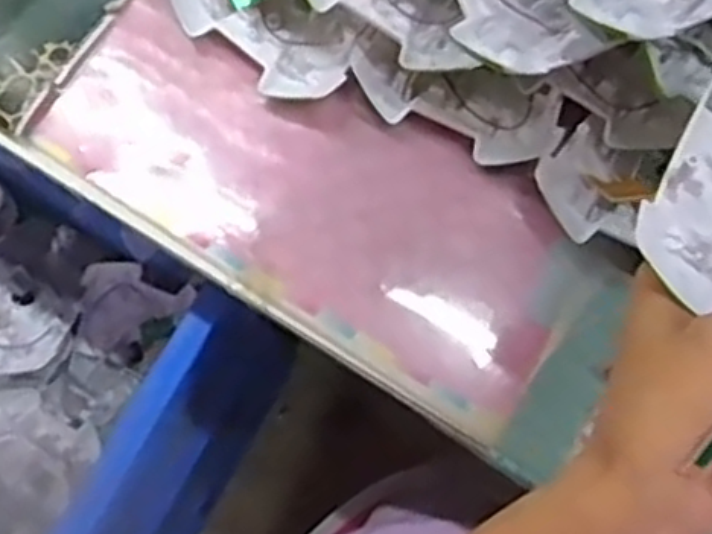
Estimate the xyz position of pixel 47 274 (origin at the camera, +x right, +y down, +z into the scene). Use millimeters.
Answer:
(-220, 5, 698)

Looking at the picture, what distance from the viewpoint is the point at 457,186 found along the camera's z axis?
457 mm

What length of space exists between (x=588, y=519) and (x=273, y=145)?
23.3 cm

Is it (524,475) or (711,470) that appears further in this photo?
(524,475)

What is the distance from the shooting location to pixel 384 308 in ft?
1.474

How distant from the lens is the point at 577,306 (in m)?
0.443

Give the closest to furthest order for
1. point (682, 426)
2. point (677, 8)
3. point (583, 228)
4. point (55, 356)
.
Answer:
point (682, 426) → point (677, 8) → point (583, 228) → point (55, 356)

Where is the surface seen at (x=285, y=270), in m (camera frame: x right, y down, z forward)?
(-0.033, 0.001, 0.448)

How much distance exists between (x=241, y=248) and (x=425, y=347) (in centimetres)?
9.6

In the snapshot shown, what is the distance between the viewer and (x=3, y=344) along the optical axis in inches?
26.42

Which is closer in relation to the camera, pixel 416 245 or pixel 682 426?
pixel 682 426

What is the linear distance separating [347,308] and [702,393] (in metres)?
0.194

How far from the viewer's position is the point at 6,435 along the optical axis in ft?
2.138

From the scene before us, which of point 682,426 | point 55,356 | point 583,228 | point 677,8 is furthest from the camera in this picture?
point 55,356

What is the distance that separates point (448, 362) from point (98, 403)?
321 millimetres

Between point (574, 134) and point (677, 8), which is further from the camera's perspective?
point (574, 134)

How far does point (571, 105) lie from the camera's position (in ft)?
1.454

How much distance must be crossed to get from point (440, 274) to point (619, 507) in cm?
17.4

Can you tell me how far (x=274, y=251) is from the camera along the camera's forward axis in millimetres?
449

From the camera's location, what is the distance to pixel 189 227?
0.452m

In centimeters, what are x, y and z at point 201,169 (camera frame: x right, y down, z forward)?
(-7.3, -4.6, 45.7)

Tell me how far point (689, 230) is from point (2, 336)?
0.504 meters

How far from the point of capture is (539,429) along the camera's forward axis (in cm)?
43.5
